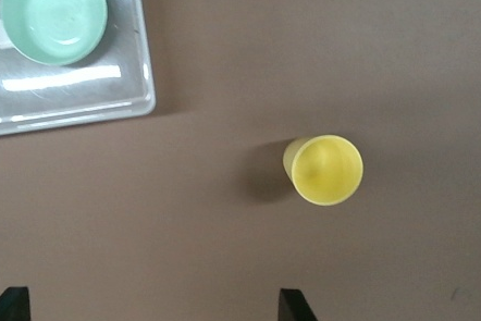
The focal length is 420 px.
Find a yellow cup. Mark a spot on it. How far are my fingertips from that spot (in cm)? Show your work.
Where the fingertips would meet: at (154, 314), depth ~ 16.4 cm
Yellow cup: at (323, 165), depth ~ 52.8 cm
Forward = object depth - fingertip depth = 52.8 - 16.4 = 36.4 cm
Right of the fingertips ~ 18.9 cm
Down from the fingertips ~ -4.8 cm
Total distance = sqrt(forward**2 + right**2 + down**2) = sqrt(36.4**2 + 18.9**2 + (-4.8)**2) = 41.3 cm
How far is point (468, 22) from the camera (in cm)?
51.0
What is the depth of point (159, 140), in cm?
53.1
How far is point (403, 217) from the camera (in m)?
0.546
